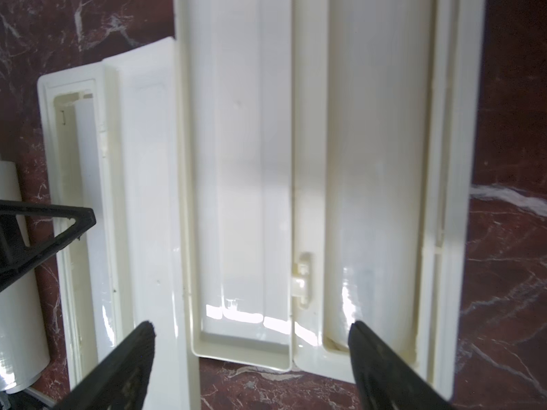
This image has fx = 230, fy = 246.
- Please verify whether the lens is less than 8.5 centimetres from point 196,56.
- no
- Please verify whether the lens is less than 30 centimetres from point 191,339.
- yes
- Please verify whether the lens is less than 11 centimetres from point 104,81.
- no
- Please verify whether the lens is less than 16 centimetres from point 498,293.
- no
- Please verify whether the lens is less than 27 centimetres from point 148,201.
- yes
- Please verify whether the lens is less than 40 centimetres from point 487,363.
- yes
